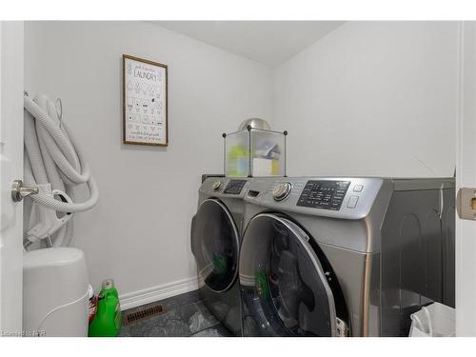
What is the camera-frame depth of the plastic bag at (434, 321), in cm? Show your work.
Opposite edges: (410, 318), (455, 318)
Physical size across the line of sight ≈ 14.6 cm
Size in pixels = 455 - 410 = 45 px
Focal length ≈ 230 px
Distance from the camera = focal length · physical size / size in pixels = 230 · 14.6 / 45 = 74.6 cm
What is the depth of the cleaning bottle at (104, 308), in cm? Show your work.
Opposite edges: (105, 280), (105, 336)
Physical size across the line of sight ≈ 31.5 cm
Size in pixels = 336 - 280 = 56 px
Distance from the camera = focal length · physical size / size in pixels = 230 · 31.5 / 56 = 129.4 cm
